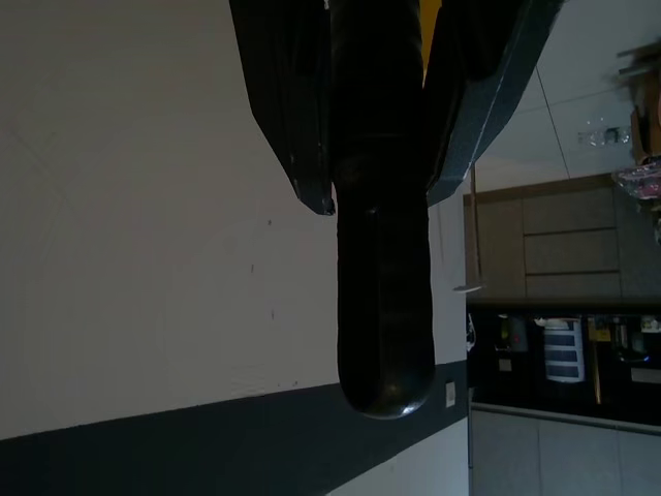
Find the distance between the point at (191, 249) and the camera.
1: 0.38 m
2: 0.53 m
2
How far from the camera would you say the point at (149, 330) is?
1: 1.01 m
2: 0.23 m
3: 0.48 m
3
Distance from the point at (191, 249) to the point at (157, 268)?
1: 0.20 m
2: 0.10 m
3: 0.05 m
3
Which is further off, the point at (124, 233) or the point at (11, 445)?
1: the point at (124, 233)
2: the point at (11, 445)
1
